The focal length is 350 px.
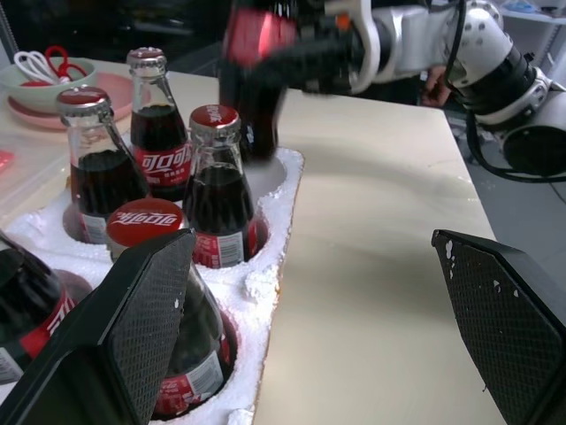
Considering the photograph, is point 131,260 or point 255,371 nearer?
point 131,260

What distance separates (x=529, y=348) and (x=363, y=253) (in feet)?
0.995

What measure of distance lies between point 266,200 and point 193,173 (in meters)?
0.074

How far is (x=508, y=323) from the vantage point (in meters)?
0.069

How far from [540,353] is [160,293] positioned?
74 millimetres

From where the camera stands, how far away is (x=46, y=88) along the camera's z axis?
0.501 metres

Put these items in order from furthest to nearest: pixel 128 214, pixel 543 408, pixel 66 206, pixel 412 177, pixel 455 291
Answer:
1. pixel 412 177
2. pixel 66 206
3. pixel 128 214
4. pixel 455 291
5. pixel 543 408

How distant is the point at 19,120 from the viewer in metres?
0.531

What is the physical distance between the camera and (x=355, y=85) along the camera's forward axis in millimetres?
245

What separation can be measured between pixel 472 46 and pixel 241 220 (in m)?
0.231

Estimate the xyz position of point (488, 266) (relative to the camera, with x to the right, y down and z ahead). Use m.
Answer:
(0.045, 0.011, 0.076)

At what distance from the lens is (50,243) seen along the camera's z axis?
0.227 meters

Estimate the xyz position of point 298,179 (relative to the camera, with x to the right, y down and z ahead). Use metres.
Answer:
(0.013, -0.029, 0.292)

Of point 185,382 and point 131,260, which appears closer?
point 131,260

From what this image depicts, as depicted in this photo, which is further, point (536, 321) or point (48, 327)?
point (48, 327)

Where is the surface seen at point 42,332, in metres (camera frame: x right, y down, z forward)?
(-0.117, 0.057, 0.168)

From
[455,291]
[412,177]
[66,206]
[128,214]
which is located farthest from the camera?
[412,177]

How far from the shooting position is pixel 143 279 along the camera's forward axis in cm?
6.9

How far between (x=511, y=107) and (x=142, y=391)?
1.171 feet

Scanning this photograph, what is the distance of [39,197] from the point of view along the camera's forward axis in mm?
393

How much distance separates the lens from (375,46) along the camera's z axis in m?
0.231

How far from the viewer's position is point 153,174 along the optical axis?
0.294 meters

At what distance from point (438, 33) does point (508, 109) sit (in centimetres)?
10.4
